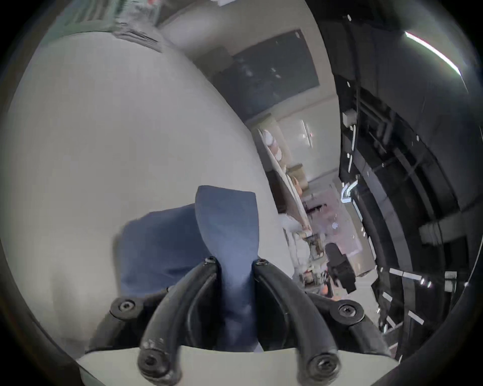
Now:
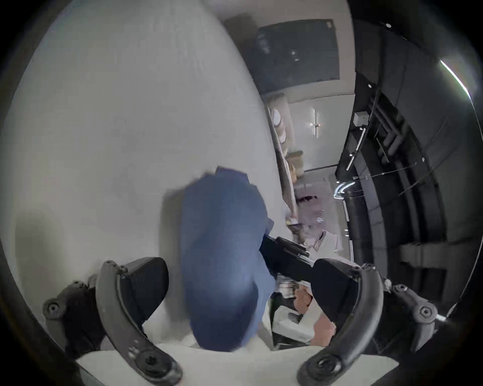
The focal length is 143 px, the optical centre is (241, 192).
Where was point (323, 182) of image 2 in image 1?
[330, 188]
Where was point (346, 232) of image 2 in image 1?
[363, 231]
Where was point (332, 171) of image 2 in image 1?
[336, 175]
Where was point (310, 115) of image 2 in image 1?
[300, 128]
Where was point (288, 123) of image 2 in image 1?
[281, 140]
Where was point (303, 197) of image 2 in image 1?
[313, 207]
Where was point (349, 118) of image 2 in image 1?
[339, 120]
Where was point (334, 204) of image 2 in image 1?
[344, 207]
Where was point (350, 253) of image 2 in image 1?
[372, 251]
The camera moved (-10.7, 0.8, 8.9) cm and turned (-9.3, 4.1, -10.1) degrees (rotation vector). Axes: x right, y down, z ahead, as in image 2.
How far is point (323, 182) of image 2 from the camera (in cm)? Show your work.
In image 1: (330, 188)
Lens distortion: too large to triangulate
Depth by eye ≈ 633.0 cm
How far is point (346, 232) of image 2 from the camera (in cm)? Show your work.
In image 1: (363, 231)
Lens distortion: too large to triangulate
Depth by eye ≈ 503.5 cm
